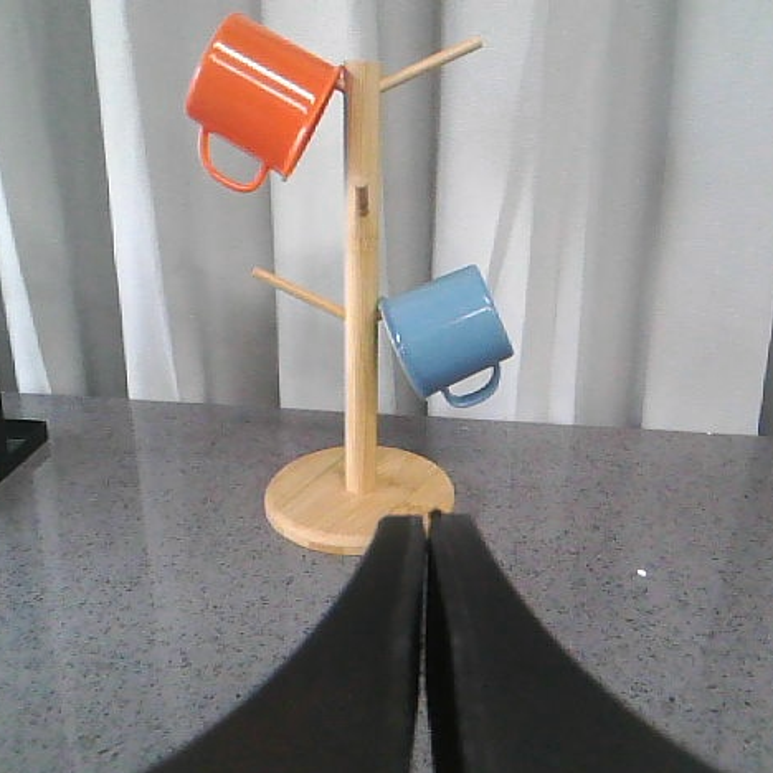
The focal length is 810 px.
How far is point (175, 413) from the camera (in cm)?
68.9
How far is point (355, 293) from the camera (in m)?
0.506
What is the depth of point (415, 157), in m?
0.643
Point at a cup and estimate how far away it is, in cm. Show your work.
Position in the image: (260, 91)
Endpoints: (194, 79), (308, 139)
Apparent span = √((308 − 194)² + (139 − 79)²) = 129 px
True span ≈ 6.7 cm
Depth = focal length × true span ÷ apparent span = 810 × 6.7 ÷ 129 = 42.1 cm
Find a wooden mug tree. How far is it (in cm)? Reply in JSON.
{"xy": [331, 496], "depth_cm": 55.0}
